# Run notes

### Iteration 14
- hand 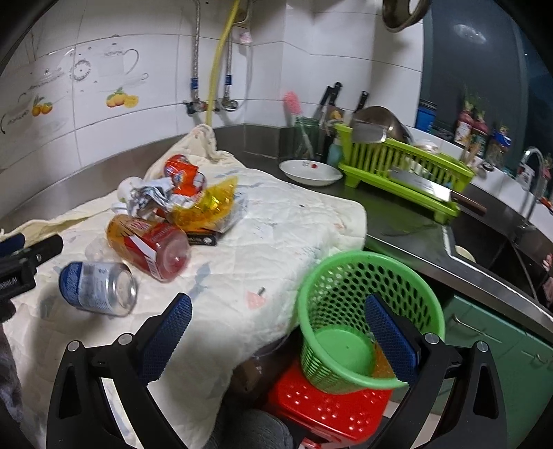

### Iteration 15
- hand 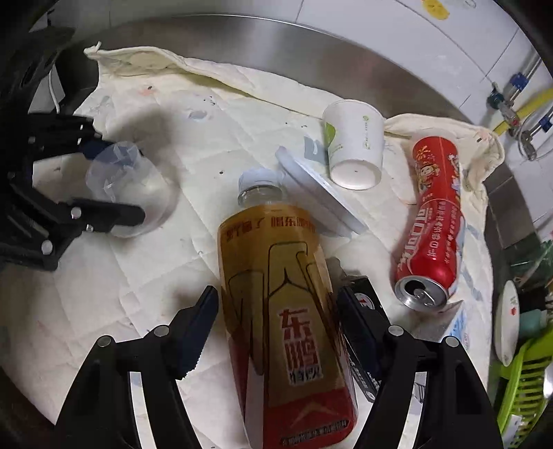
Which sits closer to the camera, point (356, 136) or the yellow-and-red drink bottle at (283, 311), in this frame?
yellow-and-red drink bottle at (283, 311)
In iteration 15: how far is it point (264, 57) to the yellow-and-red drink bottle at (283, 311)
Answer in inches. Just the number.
12.5
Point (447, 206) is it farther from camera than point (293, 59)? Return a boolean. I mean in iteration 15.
False
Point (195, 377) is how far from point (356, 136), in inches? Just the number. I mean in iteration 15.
9.6
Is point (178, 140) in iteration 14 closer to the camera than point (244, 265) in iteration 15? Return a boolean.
False
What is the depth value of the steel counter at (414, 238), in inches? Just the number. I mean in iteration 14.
16.0
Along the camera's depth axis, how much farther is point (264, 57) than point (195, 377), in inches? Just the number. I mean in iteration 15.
4.2
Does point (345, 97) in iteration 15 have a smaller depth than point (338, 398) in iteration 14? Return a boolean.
True
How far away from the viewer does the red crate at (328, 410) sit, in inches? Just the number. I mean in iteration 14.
13.4
